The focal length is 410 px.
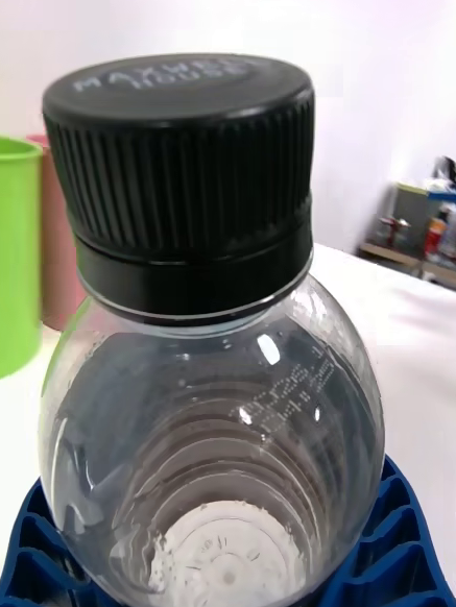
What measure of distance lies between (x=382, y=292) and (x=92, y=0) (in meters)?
0.69

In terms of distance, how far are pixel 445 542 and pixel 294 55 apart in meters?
0.89

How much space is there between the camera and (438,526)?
34.3 cm

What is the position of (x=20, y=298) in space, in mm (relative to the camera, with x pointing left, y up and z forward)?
(209, 5, 408)

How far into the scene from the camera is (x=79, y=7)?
49.3 cm

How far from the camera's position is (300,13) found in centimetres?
81.2

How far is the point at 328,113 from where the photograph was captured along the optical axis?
1.06m

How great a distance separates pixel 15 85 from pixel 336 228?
114.1 centimetres

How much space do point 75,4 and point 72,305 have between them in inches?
14.42

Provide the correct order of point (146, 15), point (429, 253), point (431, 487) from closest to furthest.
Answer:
point (431, 487), point (146, 15), point (429, 253)

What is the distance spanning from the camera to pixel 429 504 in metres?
0.36

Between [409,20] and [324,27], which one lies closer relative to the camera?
[324,27]

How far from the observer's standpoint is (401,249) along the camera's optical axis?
1660mm

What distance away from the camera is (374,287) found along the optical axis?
85.4cm

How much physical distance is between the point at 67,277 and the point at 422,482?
43.4cm

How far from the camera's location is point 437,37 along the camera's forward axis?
1.38m

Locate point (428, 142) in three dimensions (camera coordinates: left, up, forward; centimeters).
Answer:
(-86.9, 70.1, 176.6)

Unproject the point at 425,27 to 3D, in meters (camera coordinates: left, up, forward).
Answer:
(-0.622, 0.871, 1.277)

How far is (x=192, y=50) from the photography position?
0.65 m

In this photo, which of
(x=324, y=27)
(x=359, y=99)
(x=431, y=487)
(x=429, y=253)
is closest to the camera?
(x=431, y=487)

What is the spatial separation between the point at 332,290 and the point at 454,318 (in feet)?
0.75

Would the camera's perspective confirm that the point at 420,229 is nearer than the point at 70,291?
No

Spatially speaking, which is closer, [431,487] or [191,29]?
[431,487]
